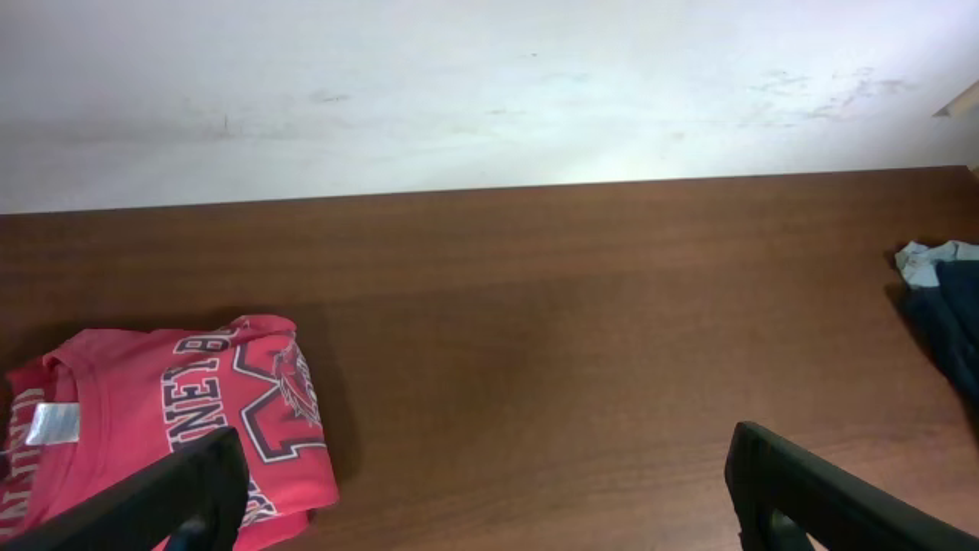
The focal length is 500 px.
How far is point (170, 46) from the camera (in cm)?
43.9
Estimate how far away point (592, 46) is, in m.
0.52
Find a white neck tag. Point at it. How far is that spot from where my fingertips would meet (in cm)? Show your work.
Where the fingertips would meet: pixel (486, 452), depth: about 9.5 cm
White neck tag: pixel (46, 424), depth: about 38.8 cm
Ahead = object depth - fingertip depth = 38.8 - 9.5 = 29.3 cm
Right of the fingertips: about -35.0 cm
Down from the fingertips: about 8.4 cm
Straight-line distance = sqrt(ahead^2 + right^2 + down^2) = sqrt(29.3^2 + (-35.0)^2 + 8.4^2) = 46.4 cm
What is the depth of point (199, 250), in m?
0.60
